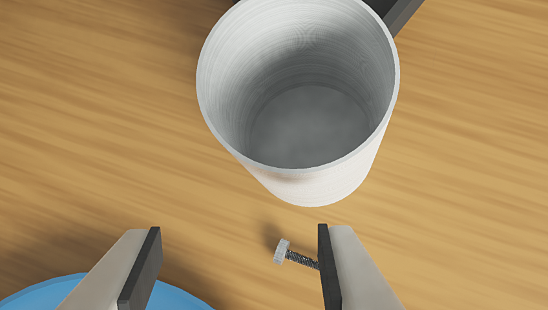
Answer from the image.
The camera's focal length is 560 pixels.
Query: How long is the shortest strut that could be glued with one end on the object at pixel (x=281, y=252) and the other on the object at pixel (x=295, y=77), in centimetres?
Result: 1.4
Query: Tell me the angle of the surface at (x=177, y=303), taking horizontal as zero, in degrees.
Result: 38
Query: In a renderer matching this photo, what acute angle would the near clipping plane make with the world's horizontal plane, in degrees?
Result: 15
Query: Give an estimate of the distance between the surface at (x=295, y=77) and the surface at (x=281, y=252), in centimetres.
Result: 6.7
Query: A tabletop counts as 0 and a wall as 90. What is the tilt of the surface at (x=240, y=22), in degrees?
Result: 89
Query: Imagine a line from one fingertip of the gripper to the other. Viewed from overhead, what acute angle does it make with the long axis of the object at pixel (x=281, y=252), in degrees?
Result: 22
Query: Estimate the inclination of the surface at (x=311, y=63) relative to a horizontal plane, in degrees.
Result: 88
